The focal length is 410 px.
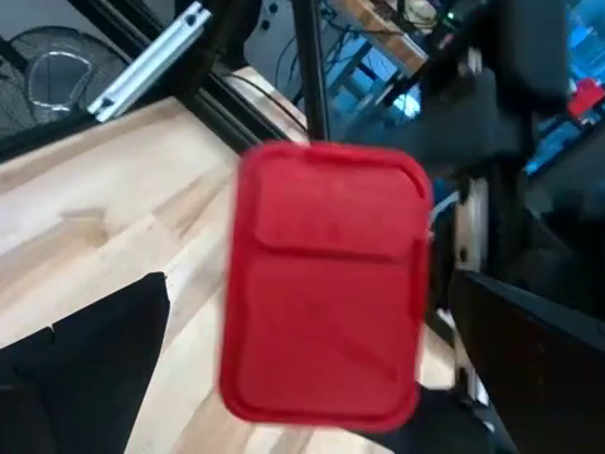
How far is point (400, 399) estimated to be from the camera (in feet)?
0.321

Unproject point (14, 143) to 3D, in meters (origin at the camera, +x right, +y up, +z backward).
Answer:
(-0.232, 0.068, -0.316)

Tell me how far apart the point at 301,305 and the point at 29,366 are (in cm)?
5.5

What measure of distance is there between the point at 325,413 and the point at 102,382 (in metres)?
0.050

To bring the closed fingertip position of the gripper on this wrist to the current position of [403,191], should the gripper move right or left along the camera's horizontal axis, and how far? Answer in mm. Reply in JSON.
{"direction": "right", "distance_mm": 20}

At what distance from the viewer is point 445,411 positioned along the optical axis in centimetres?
12.5

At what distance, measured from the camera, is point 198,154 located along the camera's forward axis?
43.9cm

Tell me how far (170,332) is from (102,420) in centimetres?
24.4

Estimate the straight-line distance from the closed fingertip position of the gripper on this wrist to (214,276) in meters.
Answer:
0.262

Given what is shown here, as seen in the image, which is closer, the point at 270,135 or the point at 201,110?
the point at 201,110

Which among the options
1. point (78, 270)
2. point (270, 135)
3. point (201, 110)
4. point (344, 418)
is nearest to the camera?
point (344, 418)

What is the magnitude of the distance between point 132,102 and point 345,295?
15.26 inches

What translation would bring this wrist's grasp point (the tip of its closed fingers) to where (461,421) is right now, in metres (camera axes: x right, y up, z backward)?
(0.042, -0.039, -0.013)

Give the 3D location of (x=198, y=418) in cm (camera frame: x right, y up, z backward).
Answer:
(-7.2, -13.2, -28.0)

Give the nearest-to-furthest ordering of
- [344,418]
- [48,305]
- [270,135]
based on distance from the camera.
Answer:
[344,418] → [48,305] → [270,135]

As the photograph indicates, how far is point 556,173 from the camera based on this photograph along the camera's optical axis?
386 mm

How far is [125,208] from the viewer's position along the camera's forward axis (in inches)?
13.50

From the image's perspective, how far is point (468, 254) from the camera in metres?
0.146

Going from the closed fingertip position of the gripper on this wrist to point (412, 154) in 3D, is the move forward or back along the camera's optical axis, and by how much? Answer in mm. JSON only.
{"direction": "forward", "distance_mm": 24}

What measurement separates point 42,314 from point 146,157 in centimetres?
18.6

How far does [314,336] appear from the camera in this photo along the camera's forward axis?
0.315ft

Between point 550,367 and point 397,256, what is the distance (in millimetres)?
37

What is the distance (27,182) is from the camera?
304 mm

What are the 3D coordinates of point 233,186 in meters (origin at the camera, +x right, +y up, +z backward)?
(-0.075, 0.044, -0.442)

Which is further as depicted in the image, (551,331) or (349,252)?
(349,252)

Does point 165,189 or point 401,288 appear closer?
point 401,288

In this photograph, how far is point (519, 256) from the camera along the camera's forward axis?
131 mm
